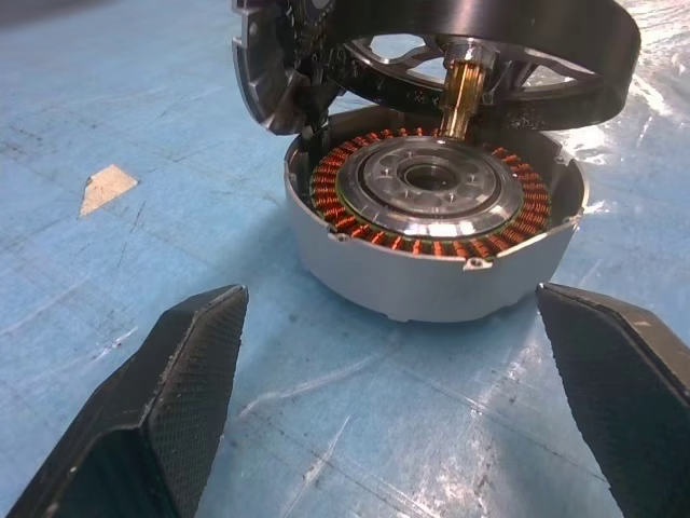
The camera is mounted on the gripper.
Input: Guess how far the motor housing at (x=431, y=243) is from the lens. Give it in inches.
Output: That's 4.5 in.
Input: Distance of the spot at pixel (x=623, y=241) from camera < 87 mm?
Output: no
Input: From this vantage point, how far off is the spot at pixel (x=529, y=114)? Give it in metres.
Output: The spot at pixel (x=529, y=114) sits about 0.147 m away.
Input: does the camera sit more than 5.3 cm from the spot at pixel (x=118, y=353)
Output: yes
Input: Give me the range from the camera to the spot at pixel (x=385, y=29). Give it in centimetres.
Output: 9.8 cm, roughly.
